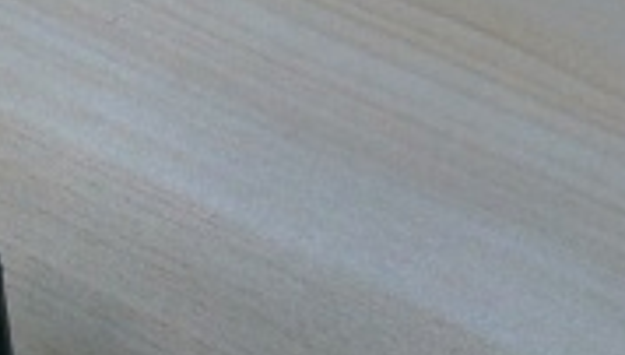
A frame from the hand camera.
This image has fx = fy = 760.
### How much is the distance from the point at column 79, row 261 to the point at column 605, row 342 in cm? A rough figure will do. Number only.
8

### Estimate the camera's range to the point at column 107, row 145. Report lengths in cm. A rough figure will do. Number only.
12

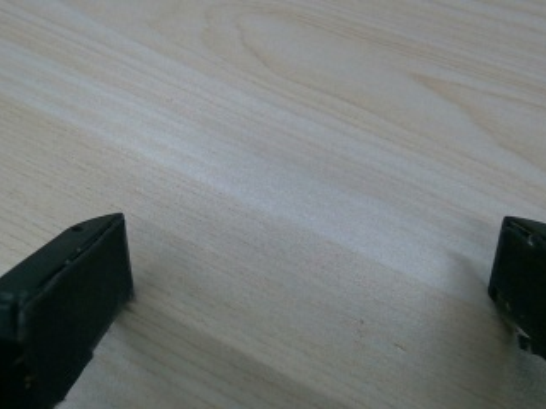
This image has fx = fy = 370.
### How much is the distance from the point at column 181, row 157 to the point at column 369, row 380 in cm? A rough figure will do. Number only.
9

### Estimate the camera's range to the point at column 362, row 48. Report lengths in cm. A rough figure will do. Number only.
14

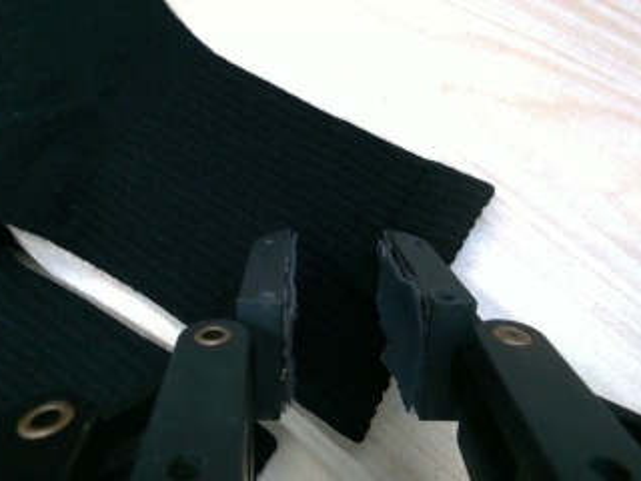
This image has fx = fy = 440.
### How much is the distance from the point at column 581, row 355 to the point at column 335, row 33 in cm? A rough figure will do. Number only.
12

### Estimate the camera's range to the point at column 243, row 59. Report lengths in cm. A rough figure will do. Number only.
14

